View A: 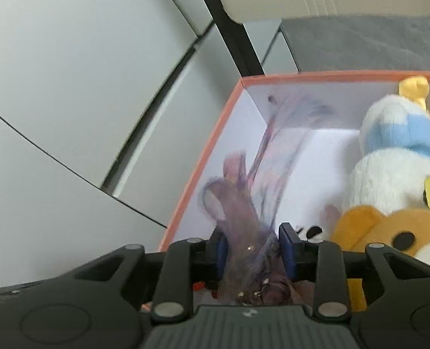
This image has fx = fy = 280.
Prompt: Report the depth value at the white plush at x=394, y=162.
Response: It's roughly 19.1 cm from the lens.

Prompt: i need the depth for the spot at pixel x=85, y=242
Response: Close to 38.3 cm.

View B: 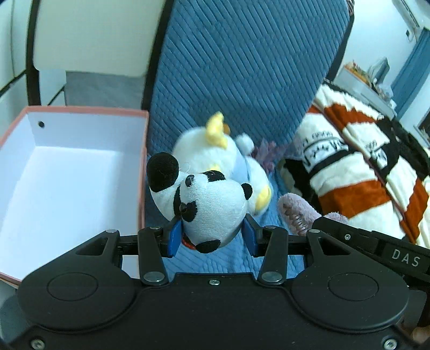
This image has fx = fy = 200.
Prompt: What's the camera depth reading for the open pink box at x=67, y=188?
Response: Maybe 33.6 cm.

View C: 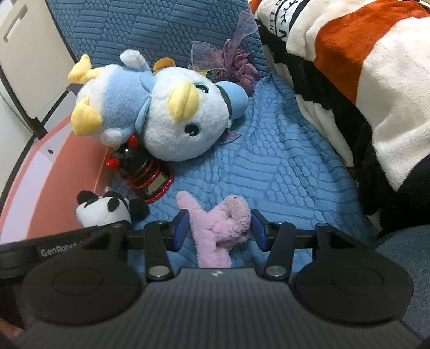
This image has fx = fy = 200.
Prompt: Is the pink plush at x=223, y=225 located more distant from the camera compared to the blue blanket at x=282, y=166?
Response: No.

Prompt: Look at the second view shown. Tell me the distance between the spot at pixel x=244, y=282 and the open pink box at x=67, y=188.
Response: Roughly 42.1 cm in a straight line.

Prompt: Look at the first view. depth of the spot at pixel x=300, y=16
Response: Around 31.1 cm.

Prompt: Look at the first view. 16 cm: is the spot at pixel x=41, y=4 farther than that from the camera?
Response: Yes.

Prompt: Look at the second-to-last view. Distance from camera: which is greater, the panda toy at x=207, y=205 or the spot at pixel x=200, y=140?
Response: The spot at pixel x=200, y=140 is more distant.

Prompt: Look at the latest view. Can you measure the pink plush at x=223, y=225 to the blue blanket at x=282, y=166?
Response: Somewhere around 11.8 cm.

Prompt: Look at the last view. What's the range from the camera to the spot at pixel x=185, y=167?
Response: Roughly 27.8 cm from the viewpoint.

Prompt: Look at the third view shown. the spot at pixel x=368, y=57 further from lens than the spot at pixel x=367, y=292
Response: Yes.

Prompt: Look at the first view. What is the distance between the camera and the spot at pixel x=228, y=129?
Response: I'd say 36.8 cm.

